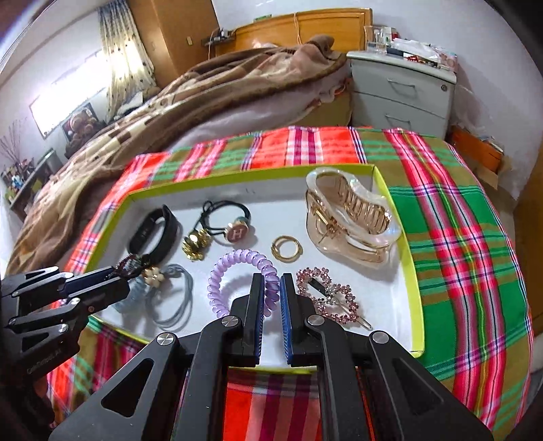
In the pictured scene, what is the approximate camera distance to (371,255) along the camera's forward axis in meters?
0.13

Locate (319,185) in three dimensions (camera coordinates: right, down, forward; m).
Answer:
(0.040, -0.034, 0.161)

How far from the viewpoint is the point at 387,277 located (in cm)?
12.9

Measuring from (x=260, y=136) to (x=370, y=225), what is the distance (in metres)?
0.22

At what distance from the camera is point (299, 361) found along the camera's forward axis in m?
0.07

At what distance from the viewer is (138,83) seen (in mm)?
1607

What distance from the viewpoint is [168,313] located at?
0.464 ft

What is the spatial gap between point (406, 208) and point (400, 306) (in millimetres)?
99

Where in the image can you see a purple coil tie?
[237,271]

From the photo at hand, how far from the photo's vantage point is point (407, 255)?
0.10 metres

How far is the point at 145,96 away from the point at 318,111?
2.08 metres

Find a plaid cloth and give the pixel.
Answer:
(458, 237)

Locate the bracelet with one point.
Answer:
[130,263]

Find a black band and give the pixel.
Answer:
(149, 228)

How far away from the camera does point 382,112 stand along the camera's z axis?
601mm

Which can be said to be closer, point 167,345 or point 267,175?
point 167,345

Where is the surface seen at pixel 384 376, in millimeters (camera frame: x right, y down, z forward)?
(36, 47, 46)

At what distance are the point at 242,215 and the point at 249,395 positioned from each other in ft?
0.49

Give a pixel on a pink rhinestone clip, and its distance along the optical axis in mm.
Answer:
[327, 297], 122 mm

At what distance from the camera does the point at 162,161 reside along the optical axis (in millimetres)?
300

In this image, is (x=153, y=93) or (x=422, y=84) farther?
(x=153, y=93)

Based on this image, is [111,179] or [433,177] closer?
[433,177]

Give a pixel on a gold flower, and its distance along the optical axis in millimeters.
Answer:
(194, 246), 168 millimeters
